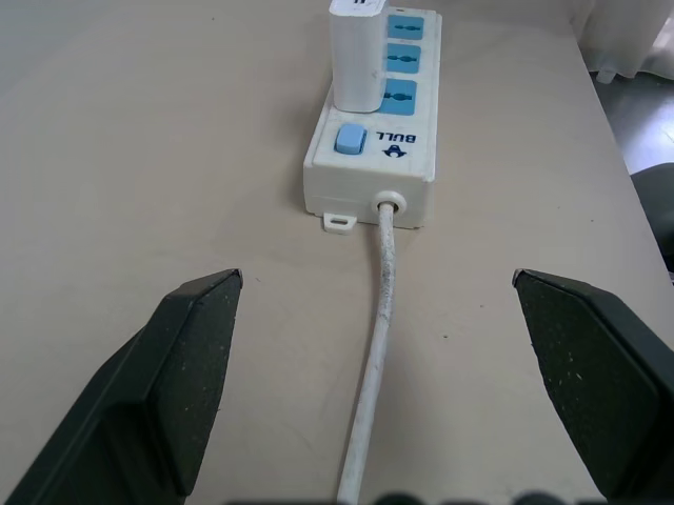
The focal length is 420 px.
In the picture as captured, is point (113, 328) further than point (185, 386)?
Yes

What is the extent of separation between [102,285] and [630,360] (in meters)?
0.186

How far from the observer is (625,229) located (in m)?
0.205

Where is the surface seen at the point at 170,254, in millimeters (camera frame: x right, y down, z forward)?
(-76, 0, 189)

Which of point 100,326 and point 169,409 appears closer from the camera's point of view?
point 169,409

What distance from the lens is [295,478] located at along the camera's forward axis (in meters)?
0.133

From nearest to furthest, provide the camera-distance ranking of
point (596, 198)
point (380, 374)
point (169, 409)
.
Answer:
point (169, 409) < point (380, 374) < point (596, 198)

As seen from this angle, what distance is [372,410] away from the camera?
0.469ft

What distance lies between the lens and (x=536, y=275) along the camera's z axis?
9.3 cm

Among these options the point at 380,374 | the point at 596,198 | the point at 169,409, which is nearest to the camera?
the point at 169,409

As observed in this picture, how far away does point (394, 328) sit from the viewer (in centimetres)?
16.6

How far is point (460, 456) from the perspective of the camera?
0.457 ft

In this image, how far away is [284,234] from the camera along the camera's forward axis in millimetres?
196

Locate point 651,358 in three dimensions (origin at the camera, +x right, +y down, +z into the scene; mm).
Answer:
(47, 16, 61)

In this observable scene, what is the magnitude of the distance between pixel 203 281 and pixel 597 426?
0.082m

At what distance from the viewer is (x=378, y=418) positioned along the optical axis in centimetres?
14.5

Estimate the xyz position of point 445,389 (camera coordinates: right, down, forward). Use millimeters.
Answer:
(40, 50, 153)

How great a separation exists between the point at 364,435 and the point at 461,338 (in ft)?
0.187

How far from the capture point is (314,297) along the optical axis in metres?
0.176

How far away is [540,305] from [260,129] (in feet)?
0.643

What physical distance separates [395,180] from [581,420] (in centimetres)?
12.1
